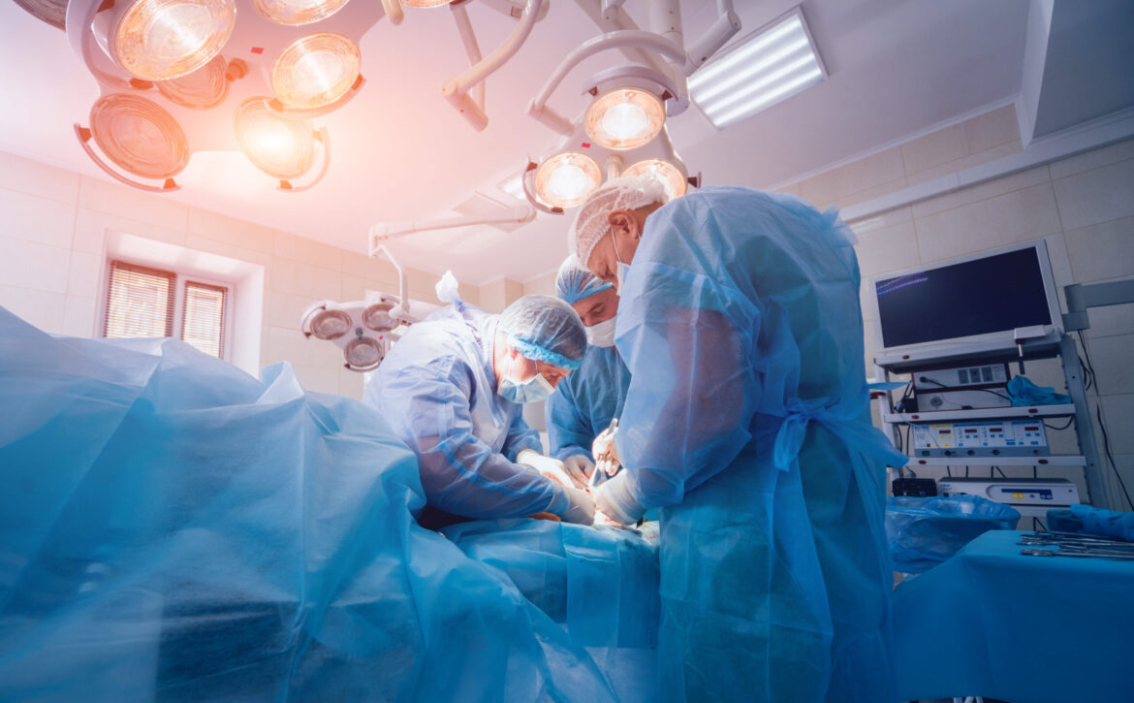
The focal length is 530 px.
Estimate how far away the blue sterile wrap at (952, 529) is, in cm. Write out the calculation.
Opposite edges: (884, 527), (1017, 523)
Actual size ≈ 32.9 cm
Size in the image = √((1017 − 884)² + (527 − 523)²) = 133 px
Depth = focal length × actual size / size in the image = 530 × 32.9 / 133 = 131.1 cm
